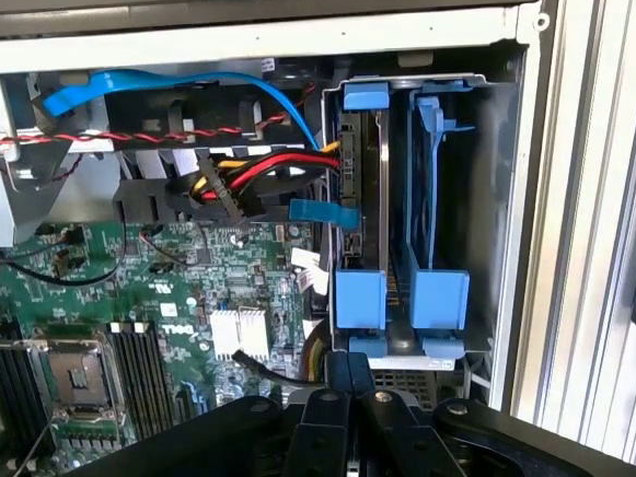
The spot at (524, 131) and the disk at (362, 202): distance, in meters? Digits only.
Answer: 0.063
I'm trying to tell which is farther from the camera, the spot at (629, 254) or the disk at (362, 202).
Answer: spot at (629, 254)
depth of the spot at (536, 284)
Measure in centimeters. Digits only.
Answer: 33.9
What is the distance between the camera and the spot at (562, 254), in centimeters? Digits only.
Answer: 33.3
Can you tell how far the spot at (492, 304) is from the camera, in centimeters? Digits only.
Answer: 18.1
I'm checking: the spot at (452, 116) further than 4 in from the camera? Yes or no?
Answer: Yes
